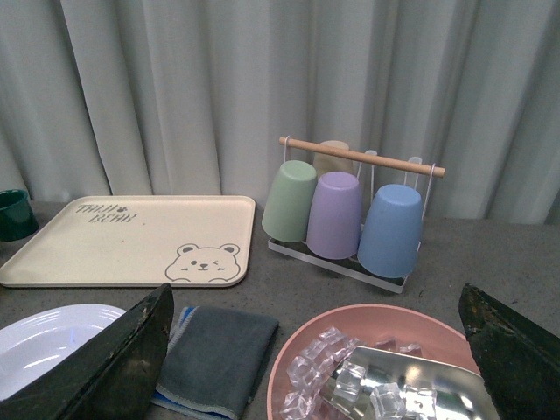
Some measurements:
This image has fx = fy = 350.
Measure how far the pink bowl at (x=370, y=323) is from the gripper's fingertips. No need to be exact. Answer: 11 inches
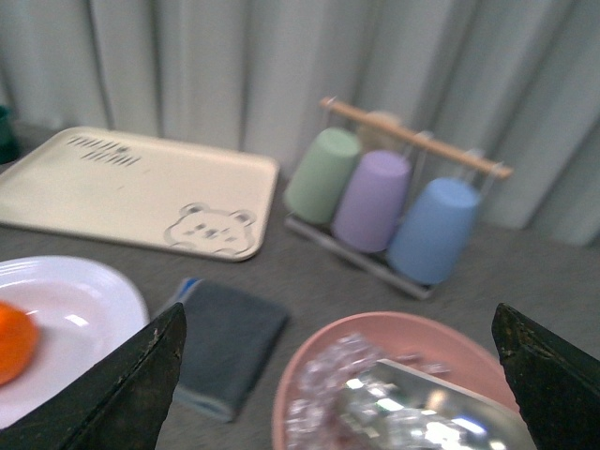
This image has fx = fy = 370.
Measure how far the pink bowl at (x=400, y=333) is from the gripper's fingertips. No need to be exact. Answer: 10 inches
